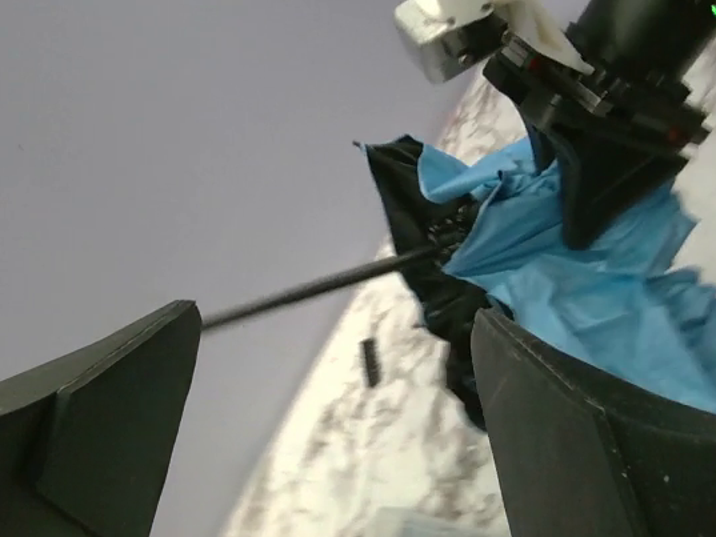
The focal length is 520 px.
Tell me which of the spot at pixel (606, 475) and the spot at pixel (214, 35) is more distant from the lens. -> spot at pixel (214, 35)
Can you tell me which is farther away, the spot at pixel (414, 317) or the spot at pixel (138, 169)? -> spot at pixel (414, 317)
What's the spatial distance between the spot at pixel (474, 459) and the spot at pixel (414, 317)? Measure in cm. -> 22.2
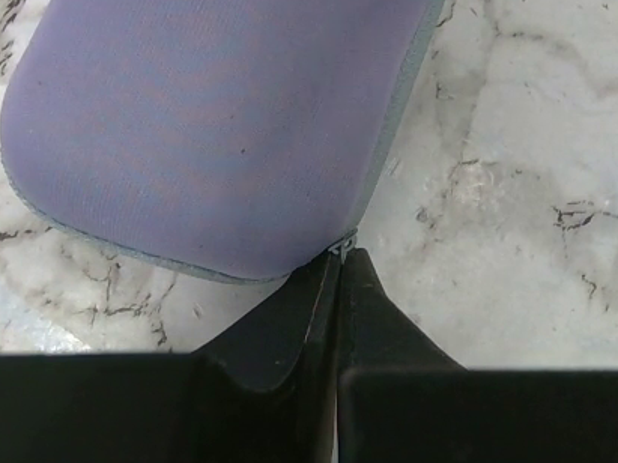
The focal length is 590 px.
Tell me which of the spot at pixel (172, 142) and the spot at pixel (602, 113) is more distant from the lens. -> spot at pixel (602, 113)
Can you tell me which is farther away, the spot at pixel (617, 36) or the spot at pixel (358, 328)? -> spot at pixel (617, 36)
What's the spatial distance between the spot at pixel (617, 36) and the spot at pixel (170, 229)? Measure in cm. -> 14.9
